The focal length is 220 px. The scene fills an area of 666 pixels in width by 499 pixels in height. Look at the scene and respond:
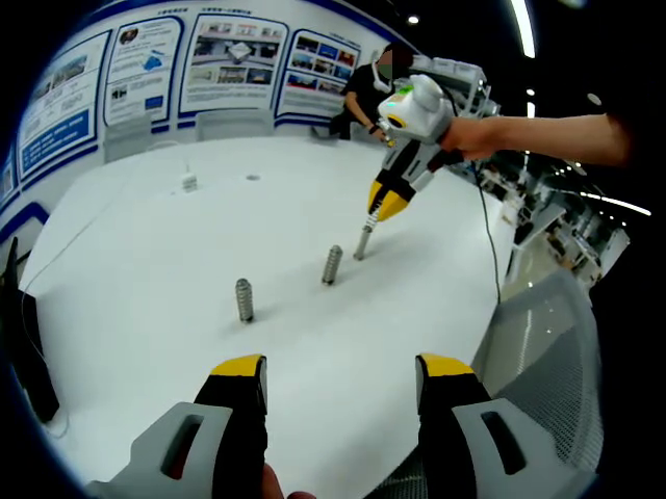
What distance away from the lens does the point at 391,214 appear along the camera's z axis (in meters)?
0.288

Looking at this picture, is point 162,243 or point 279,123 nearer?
point 162,243

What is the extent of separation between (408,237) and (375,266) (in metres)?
0.149

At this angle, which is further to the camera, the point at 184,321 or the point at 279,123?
the point at 279,123

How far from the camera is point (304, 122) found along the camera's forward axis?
222.6 centimetres

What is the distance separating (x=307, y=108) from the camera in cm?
211.8

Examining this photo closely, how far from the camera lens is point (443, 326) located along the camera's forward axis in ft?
0.894

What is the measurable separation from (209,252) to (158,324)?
0.446 feet

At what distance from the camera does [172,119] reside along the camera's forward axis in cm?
125.2

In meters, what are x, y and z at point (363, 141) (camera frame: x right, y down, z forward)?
(0.199, -0.859, 1.514)

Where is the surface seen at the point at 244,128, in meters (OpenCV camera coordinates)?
(-0.479, -0.649, 0.924)

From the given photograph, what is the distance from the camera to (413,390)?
0.635 feet

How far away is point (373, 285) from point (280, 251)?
146 mm

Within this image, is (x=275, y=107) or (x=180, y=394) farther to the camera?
(x=275, y=107)

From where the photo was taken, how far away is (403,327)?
26.0 centimetres

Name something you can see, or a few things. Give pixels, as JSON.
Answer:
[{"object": "table", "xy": [136, 271]}]

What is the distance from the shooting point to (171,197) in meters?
0.374

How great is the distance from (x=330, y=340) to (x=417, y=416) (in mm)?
128
